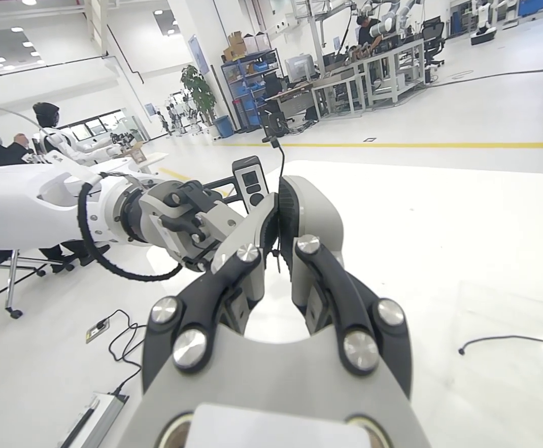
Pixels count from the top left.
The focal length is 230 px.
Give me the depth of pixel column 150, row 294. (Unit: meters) roughly 1.59 m
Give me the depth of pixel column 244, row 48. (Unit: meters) roughly 3.86 m
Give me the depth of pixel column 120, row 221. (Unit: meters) roughly 0.23 m
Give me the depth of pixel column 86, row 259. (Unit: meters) roughly 2.28 m
